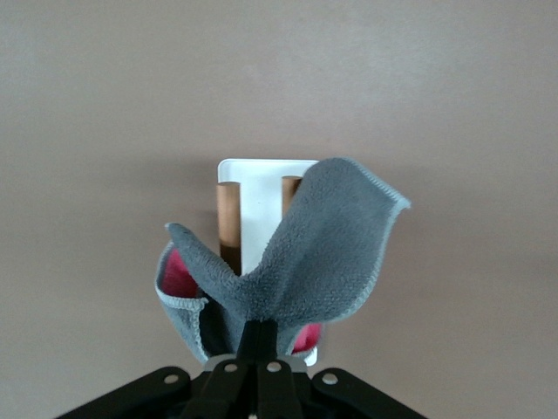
Q: The white tray at (262,179) is how far from the camera, in m?
A: Around 0.34m.
Q: Which one is closer up, the point at (336,270) or the point at (316,403)?
A: The point at (316,403).
Q: Is the distance from the camera to the point at (207,389) smaller than the distance from the camera to the point at (140,250)? Reply YES or NO.
A: YES.
Q: How far away does the point at (95,70) sit from the point where this was shot, in m?
A: Around 0.32m.
